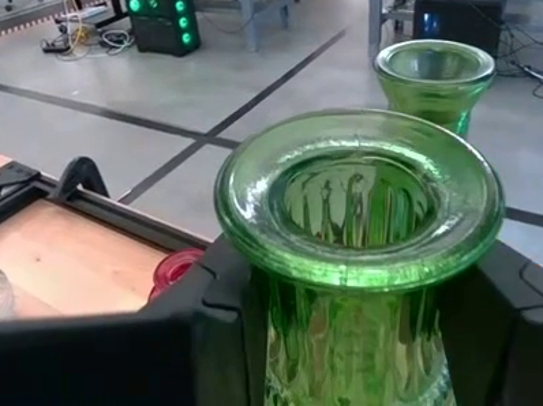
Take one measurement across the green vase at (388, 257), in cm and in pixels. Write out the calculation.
Physical size: about 4.0 cm
Edge pixels: (246, 257), (479, 257)
Size in pixels = 479 - 246 = 233 px
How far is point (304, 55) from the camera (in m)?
3.044
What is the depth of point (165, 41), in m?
3.150
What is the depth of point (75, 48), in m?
3.466
